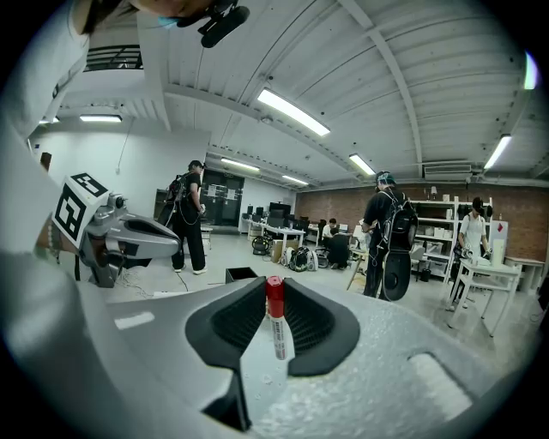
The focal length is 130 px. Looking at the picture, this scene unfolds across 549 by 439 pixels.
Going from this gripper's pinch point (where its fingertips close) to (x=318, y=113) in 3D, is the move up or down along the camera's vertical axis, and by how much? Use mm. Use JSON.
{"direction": "up", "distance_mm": 1720}

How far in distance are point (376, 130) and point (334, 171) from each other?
230.8 cm

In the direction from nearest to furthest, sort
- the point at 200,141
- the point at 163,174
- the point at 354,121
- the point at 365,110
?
the point at 365,110
the point at 354,121
the point at 163,174
the point at 200,141

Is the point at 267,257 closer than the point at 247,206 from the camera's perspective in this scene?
Yes

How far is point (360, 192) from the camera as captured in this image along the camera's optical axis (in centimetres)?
376.8

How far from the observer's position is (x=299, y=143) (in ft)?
8.309

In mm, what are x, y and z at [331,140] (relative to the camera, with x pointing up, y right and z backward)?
(1598, 1217, -2433)

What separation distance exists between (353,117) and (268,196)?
13.141 ft

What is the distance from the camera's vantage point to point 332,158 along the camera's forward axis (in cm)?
302.0

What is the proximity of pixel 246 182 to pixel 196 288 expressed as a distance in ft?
13.022

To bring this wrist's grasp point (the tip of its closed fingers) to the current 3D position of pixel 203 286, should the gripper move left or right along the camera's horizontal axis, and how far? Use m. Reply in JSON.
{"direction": "left", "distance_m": 0.955}

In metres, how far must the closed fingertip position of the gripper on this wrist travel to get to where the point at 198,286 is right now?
1.929

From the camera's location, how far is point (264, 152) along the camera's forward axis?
3451mm

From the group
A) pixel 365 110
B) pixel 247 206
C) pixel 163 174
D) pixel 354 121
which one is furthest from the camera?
pixel 247 206

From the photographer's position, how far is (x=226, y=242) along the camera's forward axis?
3.929 m

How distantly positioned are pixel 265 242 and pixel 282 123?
8.856 ft

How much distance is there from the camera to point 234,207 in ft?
15.908

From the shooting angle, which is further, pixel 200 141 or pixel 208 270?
pixel 200 141

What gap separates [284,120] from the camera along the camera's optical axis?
6.859 feet

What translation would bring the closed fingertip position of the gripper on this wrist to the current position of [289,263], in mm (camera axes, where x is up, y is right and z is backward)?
(-956, 309, -2450)

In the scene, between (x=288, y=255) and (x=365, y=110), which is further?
(x=288, y=255)

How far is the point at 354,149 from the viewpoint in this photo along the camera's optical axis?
2.549 meters

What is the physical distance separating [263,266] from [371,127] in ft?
11.024

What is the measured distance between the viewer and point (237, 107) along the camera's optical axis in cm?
169.7

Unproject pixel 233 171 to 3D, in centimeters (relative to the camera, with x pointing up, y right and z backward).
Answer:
(151.9, -145.7, -437.2)

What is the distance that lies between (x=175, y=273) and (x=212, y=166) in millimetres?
3625

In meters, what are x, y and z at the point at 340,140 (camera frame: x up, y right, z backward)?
(1.575, 1.399, -2.351)
